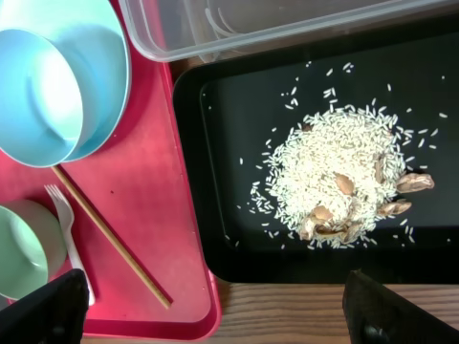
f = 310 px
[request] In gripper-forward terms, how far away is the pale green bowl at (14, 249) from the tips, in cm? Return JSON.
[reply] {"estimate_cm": 23.8}
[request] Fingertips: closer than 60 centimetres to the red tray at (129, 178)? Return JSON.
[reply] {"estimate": true}
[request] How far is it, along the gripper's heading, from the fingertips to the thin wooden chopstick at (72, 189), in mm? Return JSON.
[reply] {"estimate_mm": 225}
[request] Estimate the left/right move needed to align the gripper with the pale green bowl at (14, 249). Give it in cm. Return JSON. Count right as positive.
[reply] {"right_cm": -25.4}
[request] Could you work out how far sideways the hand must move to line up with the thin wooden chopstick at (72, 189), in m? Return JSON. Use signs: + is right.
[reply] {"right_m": -0.157}
